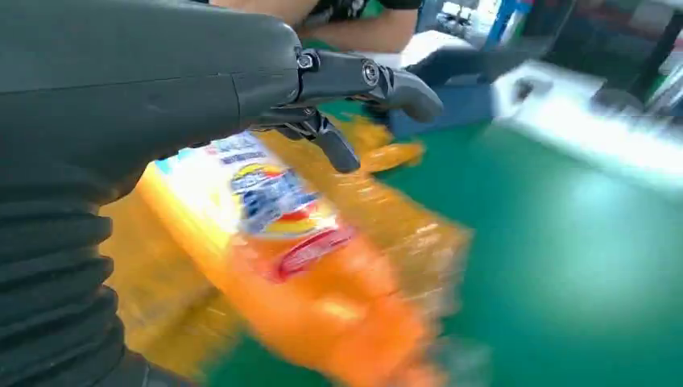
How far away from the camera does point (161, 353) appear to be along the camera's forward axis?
0.18 m

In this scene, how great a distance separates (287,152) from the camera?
1.172 feet

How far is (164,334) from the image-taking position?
7.42 inches

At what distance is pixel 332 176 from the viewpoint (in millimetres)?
333

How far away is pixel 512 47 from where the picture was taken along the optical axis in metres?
0.43

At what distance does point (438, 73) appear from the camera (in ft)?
1.38
